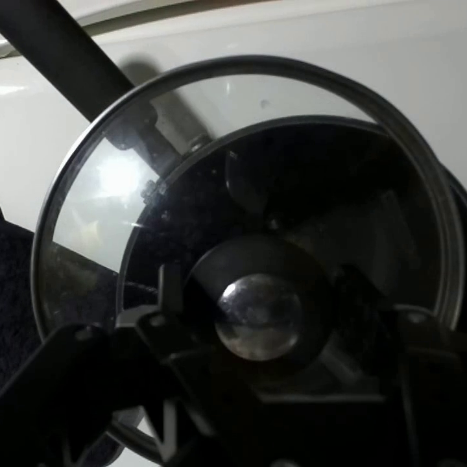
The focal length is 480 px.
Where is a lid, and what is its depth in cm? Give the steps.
Pixel: (251, 148)
Endpoints: (47, 197), (449, 189)
Span in the image = √((449 - 47)² + (197 - 189)²) = 402 px
Real span ≈ 17.3 cm
Depth = focal length · real span / span in the image = 480 · 17.3 / 402 = 20.7 cm
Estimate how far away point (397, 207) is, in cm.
21.0
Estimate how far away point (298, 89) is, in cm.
20.3
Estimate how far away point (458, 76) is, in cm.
32.0
